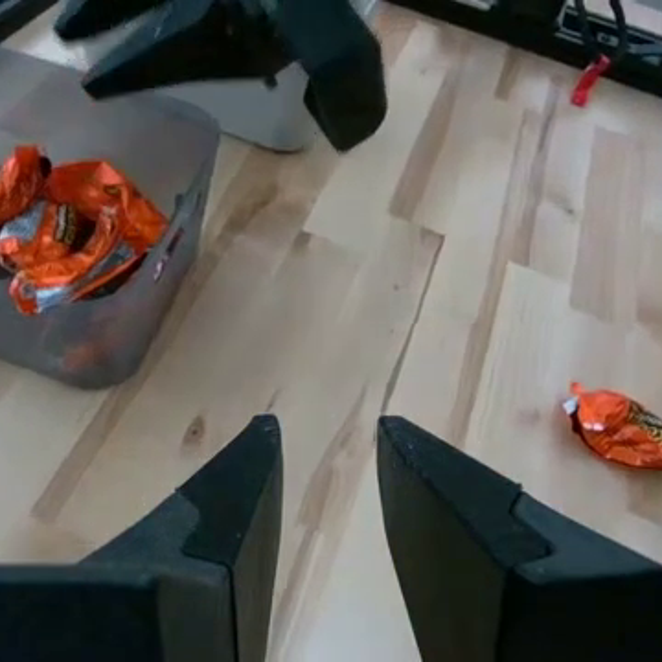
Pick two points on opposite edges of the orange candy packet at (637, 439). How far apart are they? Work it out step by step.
Actual size ≈ 3.0 cm
Opposite edges: (625, 464), (650, 415)
Size in pixels = √((650 - 625)² + (464 - 415)²) = 55 px
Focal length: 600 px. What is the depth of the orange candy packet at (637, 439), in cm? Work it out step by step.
Distance from the camera = focal length × actual size / size in pixels = 600 × 3.0 / 55 = 32.7 cm
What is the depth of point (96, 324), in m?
0.25
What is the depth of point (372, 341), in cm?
33.8
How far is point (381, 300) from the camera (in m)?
0.36
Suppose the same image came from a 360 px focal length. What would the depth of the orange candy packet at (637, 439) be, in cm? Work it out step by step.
Distance from the camera = focal length × actual size / size in pixels = 360 × 3.0 / 55 = 19.6 cm
